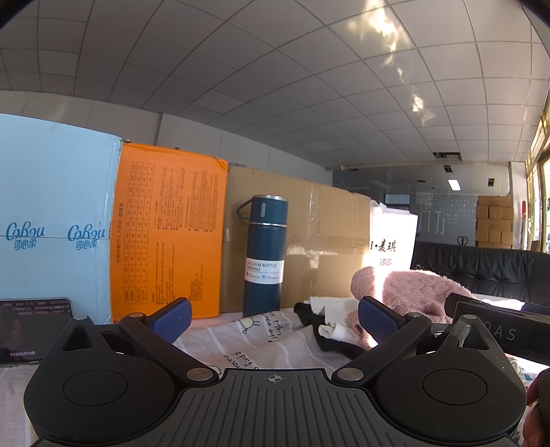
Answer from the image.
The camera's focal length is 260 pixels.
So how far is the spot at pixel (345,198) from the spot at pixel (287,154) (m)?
4.834 m

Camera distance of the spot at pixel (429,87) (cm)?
207.1 cm

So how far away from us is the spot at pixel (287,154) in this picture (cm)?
516.2 cm

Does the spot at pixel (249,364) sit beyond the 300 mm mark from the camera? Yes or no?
no

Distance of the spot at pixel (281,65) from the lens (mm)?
2228 mm

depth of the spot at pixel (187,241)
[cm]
39.6 cm

